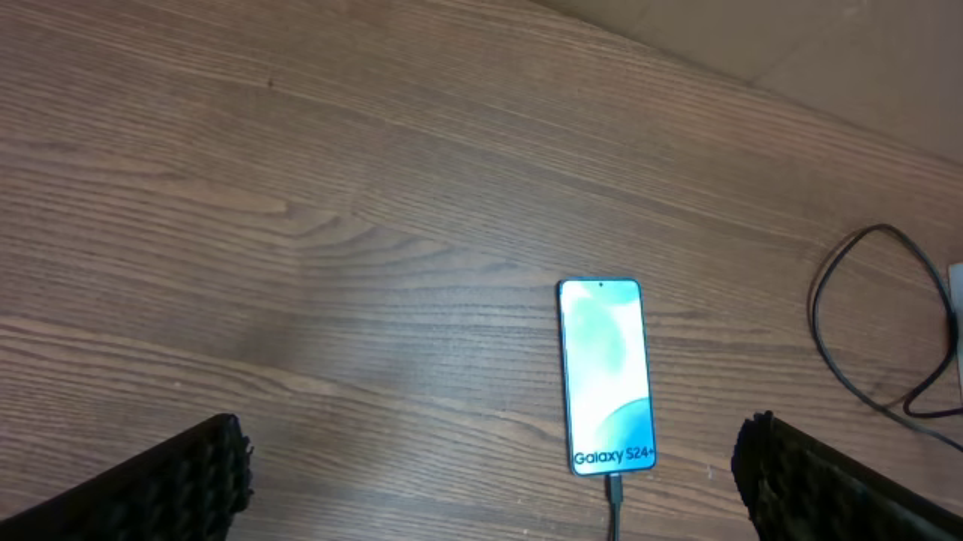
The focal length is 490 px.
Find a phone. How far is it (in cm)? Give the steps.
Position in the image: (599, 301)
Endpoints: (599, 278), (614, 472)
Span in pixels = sqrt((614 - 599)^2 + (472 - 278)^2) = 195 px
Actual span ≈ 15.8 cm
Distance from the camera = focal length * actual span / span in pixels = 490 * 15.8 / 195 = 39.7 cm
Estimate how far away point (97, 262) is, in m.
0.334
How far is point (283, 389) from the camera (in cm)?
34.9
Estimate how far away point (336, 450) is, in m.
0.350
